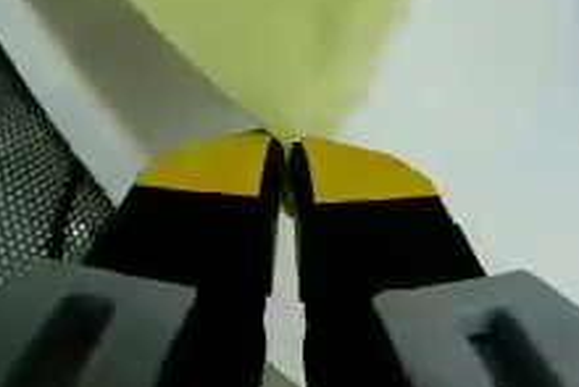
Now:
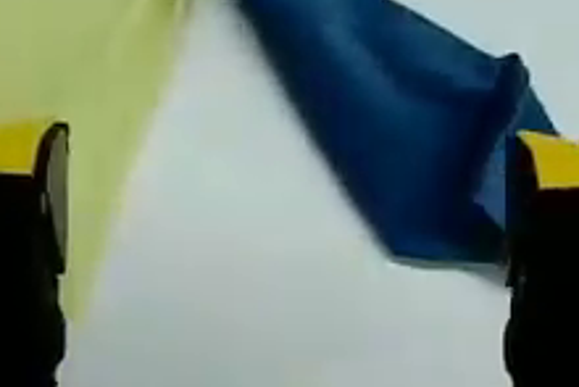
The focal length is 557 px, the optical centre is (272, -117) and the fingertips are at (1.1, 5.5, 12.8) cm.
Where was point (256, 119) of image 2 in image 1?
out of view
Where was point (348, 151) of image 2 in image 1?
out of view
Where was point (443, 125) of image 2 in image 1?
out of view
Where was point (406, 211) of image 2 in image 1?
out of view
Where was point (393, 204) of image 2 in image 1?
out of view
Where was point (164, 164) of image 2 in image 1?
out of view
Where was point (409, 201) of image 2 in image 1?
out of view
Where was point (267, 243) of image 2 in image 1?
[531, 72]
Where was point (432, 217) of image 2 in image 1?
out of view
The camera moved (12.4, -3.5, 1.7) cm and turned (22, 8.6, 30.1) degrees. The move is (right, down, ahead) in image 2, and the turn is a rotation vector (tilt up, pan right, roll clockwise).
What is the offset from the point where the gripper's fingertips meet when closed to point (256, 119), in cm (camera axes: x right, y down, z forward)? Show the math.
In image 1: out of view, so can't triangulate
Depth by eye ~ 20.2 cm
Right of the camera ~ -0.6 cm
Down from the camera ~ 9.1 cm
Offset = (right, down, depth) - fingertips = (-0.6, 9.1, 20.2) - (1.1, 5.5, 12.8) = (-1.7, 3.6, 7.4) cm
Is that point where the fingertips would close? no
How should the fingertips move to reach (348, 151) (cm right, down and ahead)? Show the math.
In image 1: out of view, so can't triangulate
Depth by eye ~ 18.9 cm
Right of the camera ~ 2.8 cm
Down from the camera ~ 9.9 cm
Offset = (right, down, depth) - fingertips = (2.8, 9.9, 18.9) - (1.1, 5.5, 12.8) = (1.7, 4.4, 6.1) cm
Is that point where the fingertips would close? no
